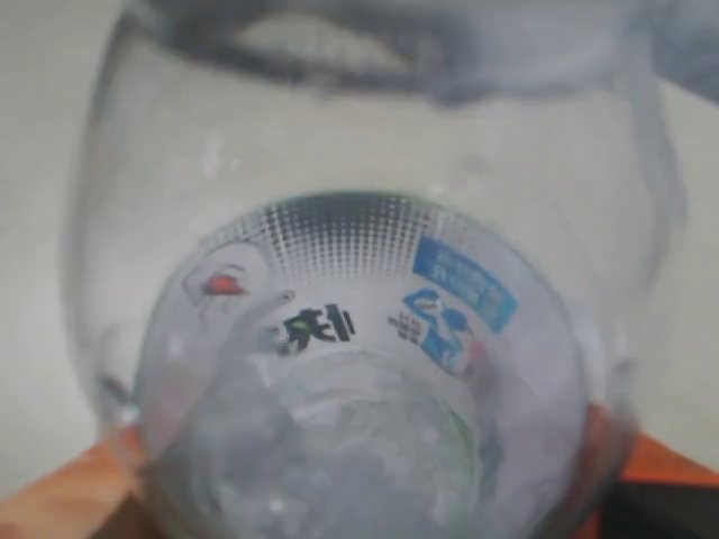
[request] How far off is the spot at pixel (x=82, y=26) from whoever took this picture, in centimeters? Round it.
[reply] 57cm
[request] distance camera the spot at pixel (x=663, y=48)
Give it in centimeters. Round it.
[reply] 51cm
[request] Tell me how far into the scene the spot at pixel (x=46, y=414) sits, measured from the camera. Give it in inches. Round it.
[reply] 12in
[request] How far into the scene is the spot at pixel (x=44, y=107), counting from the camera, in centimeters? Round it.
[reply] 49cm
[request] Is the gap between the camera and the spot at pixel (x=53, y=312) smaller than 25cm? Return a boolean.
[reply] False
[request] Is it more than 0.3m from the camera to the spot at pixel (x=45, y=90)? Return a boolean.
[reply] True
